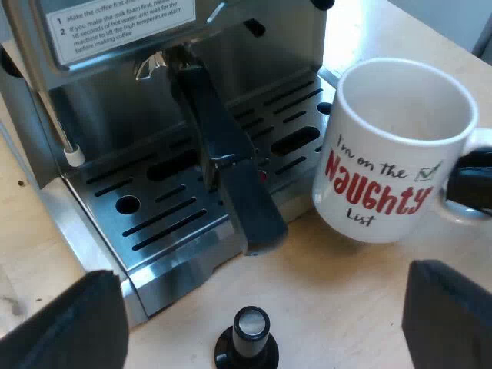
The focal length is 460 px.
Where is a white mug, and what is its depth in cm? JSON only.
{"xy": [392, 154], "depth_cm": 28.0}
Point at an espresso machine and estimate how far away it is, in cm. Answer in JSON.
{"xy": [100, 115], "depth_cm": 36.1}
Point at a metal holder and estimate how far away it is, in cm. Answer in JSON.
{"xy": [231, 161], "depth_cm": 22.7}
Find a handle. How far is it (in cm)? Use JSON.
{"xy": [470, 184], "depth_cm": 29.7}
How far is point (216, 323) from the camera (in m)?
0.379
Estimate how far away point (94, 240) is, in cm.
35.8
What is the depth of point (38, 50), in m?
0.190
